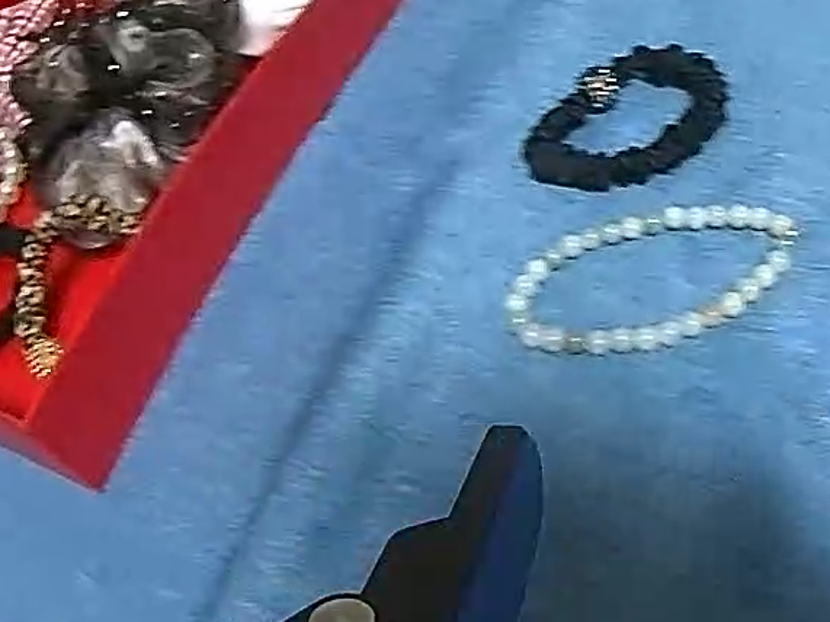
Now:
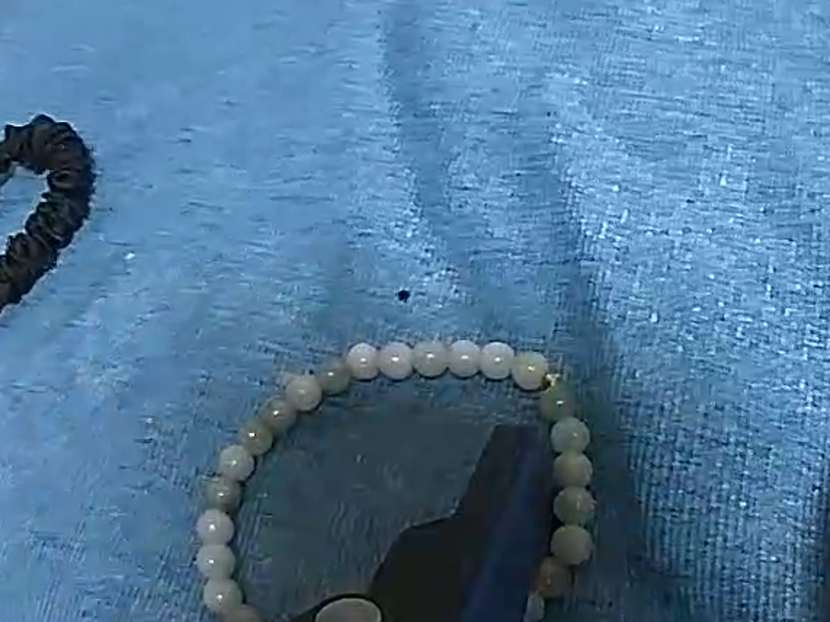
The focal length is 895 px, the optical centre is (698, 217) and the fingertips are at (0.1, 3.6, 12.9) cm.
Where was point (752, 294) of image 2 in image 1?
out of view
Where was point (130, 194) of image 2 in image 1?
[761, 113]
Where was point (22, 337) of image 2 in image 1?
[679, 198]
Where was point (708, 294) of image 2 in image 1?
out of view
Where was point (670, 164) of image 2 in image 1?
out of view
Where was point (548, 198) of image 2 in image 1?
out of view
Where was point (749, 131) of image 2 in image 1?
out of view
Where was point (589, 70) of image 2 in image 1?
out of view
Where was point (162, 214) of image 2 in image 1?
[796, 131]
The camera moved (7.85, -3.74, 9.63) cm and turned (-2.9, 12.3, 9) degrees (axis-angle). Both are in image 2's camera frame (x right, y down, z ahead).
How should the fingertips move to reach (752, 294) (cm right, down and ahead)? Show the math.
Match in image 1: out of view, so can't triangulate
Estimated depth ≈ 14.5 cm
Right of the camera = (x - centre x) × depth / focal length = (752 - 698) × 14.5 / 895 = 0.9 cm
Down from the camera = (y - centre y) × depth / focal length = (294 - 217) × 14.5 / 895 = 1.2 cm
From the fingertips = (right, down, depth) - fingertips = (0.9, 1.2, 14.5) - (0.1, 3.6, 12.9) = (0.8, -2.4, 1.6) cm
Between the fingers? no
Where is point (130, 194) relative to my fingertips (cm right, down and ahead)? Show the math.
Match in image 1: (761, 113)
Lens distortion: too large to triangulate
Estimated depth ≈ 16.3 cm
Right of the camera ≈ -12.1 cm
Down from the camera ≈ -0.5 cm
From the fingertips = (right, down, depth) - fingertips = (-12.1, -0.5, 16.3) - (0.1, 3.6, 12.9) = (-12.2, -4.1, 3.4) cm
Between the fingers? no
